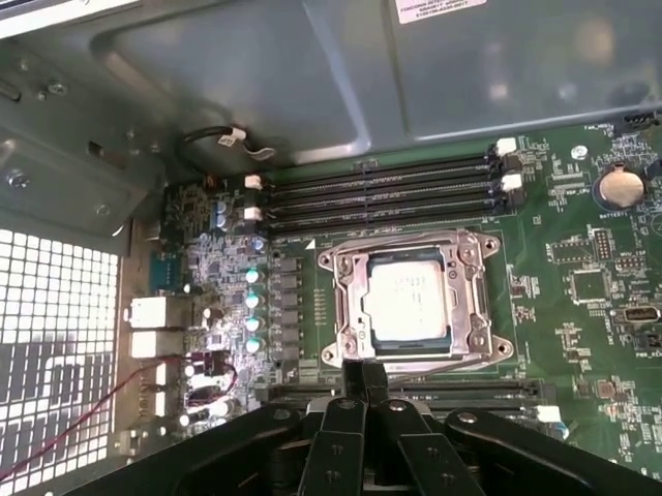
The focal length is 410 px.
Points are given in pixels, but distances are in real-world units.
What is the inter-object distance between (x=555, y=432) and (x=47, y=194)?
0.257 m

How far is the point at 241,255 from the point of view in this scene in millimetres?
261

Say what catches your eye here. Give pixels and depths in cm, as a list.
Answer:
- cpu cover (470, 310): 21.5 cm

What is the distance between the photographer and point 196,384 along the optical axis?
248mm

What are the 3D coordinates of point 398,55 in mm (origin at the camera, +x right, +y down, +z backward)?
(27, -80, -165)

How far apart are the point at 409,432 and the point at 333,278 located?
0.142 metres

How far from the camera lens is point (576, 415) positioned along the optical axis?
199mm

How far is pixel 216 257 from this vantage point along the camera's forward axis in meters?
0.265

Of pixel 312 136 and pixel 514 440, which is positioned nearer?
pixel 514 440

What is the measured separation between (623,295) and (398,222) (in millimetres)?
119

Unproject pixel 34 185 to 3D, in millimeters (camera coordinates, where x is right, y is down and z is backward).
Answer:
(-128, -29, -174)

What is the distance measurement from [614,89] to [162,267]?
0.890 ft

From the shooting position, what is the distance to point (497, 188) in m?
0.219

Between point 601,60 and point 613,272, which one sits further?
point 613,272

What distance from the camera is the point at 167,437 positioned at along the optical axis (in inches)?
9.57

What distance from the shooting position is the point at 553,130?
225 millimetres

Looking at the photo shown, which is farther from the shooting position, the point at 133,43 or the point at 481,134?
the point at 481,134

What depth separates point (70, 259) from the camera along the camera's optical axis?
209mm
